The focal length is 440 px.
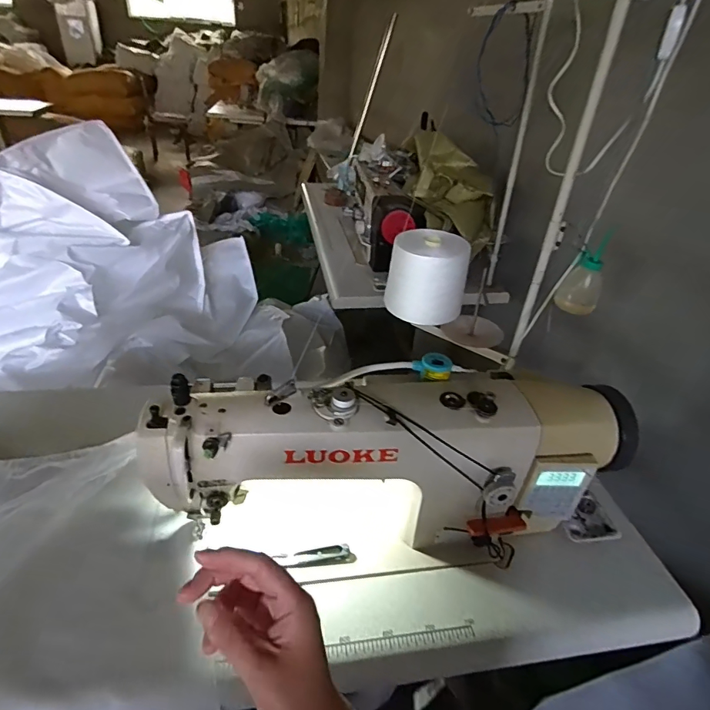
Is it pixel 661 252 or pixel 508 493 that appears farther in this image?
pixel 661 252

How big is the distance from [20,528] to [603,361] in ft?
3.74

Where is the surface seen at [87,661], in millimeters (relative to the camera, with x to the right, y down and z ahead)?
(-293, 336, 484)

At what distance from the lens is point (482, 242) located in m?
1.31

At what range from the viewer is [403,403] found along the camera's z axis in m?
0.58

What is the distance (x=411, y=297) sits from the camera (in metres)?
0.91

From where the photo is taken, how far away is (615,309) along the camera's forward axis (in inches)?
42.43

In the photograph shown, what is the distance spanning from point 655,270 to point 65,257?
1.45 meters

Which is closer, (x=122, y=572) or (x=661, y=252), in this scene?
(x=122, y=572)

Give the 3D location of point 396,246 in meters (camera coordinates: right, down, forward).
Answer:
(0.084, -0.223, 0.904)

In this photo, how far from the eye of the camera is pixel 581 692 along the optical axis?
0.63m

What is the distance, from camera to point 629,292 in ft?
3.46

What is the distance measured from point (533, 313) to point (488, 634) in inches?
20.90

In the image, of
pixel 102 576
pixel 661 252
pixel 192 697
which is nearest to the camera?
pixel 192 697

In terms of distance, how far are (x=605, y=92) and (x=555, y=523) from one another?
63.3 cm

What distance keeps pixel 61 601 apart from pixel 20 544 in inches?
3.69

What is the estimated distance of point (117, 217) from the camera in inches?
54.27

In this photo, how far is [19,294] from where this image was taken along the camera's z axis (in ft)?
3.54

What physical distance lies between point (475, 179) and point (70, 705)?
54.34 inches

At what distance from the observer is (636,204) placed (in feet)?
3.74

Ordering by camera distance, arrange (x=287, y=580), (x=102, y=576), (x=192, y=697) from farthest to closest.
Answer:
(x=102, y=576) > (x=192, y=697) > (x=287, y=580)

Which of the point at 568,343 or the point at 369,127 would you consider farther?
the point at 369,127

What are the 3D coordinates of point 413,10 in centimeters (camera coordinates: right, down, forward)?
(29.6, -175.2, 224.8)
